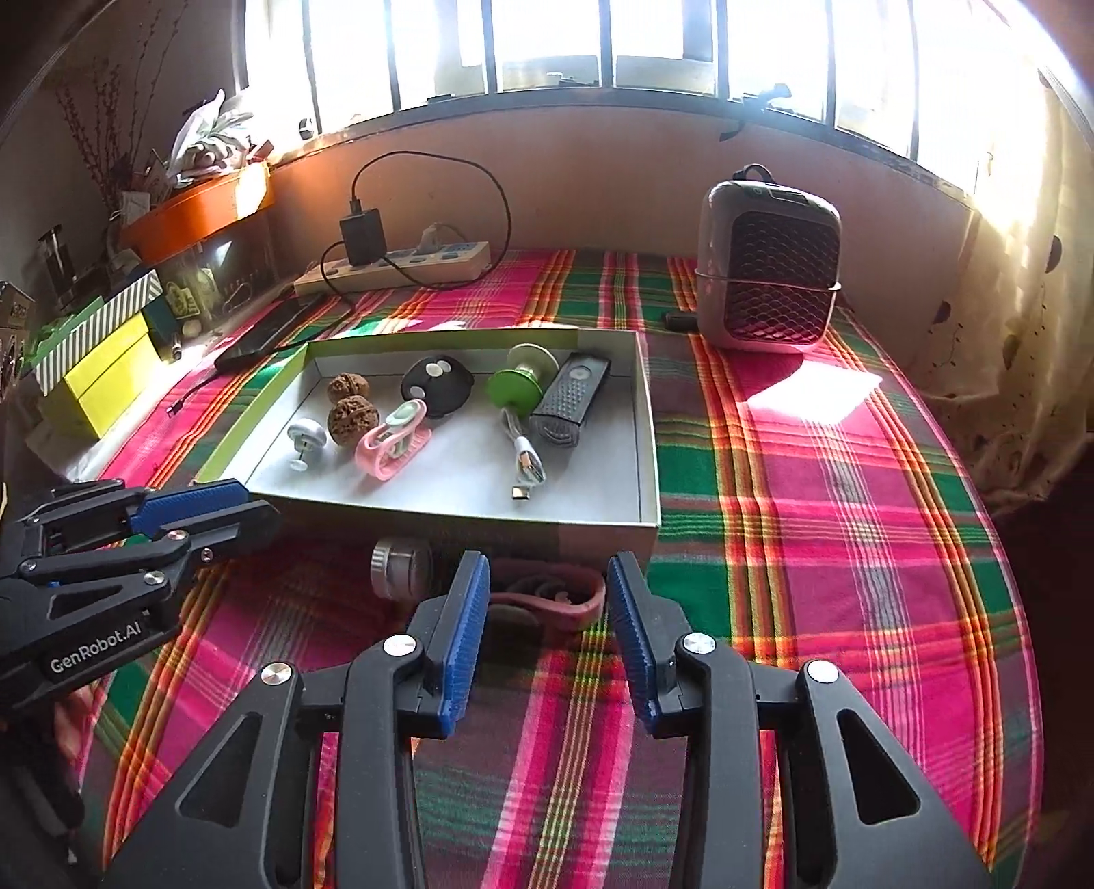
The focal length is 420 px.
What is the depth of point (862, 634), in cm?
13.6
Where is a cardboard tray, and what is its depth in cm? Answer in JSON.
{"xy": [598, 505], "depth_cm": 19.9}
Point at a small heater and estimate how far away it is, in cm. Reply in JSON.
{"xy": [769, 242], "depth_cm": 22.8}
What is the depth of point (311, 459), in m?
0.231
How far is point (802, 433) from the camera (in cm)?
23.0
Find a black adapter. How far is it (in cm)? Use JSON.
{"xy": [362, 230], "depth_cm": 41.3}
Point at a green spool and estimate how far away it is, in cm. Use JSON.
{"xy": [518, 387], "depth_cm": 22.8}
